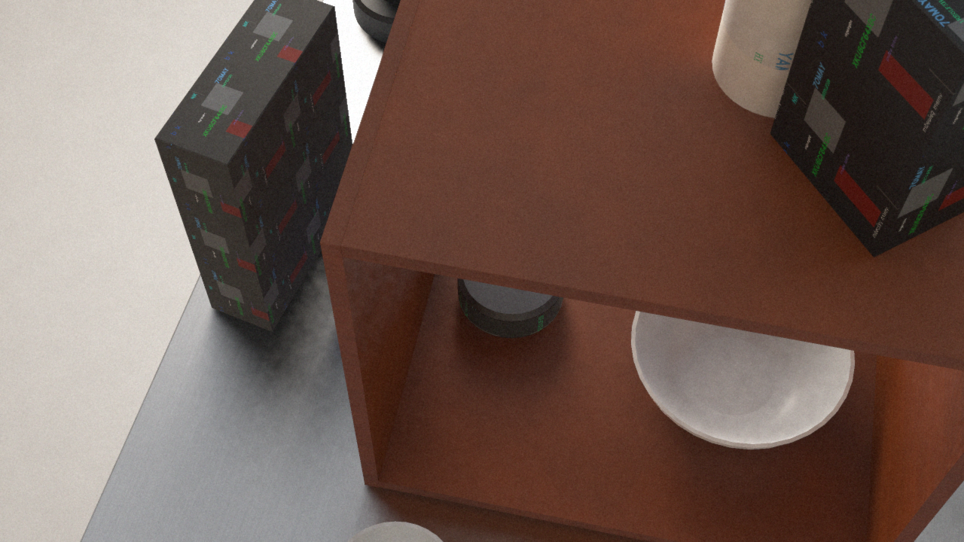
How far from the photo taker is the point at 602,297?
67.7cm

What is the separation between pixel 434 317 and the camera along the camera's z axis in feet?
3.39

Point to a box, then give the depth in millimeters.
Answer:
(261, 156), 896 millimeters

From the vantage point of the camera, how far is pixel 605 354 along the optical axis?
101.7 centimetres

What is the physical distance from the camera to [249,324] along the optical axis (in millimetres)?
1043

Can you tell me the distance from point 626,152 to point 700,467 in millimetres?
335

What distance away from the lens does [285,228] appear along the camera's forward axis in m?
0.99

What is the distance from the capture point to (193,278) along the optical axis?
177.2cm

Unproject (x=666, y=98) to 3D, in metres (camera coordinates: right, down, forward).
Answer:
(0.106, -0.099, 0.743)

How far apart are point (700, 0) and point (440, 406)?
37.7cm

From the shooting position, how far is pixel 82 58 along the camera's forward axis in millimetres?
1980

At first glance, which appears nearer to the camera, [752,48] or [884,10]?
[884,10]

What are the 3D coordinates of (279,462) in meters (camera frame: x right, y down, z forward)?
(-0.153, 0.145, 0.979)

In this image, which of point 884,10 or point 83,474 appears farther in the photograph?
point 83,474

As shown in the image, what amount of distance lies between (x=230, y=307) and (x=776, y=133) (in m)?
0.49

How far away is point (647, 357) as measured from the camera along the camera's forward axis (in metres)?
0.98

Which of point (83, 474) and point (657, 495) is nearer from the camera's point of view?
point (657, 495)

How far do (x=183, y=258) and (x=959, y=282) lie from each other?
1294mm
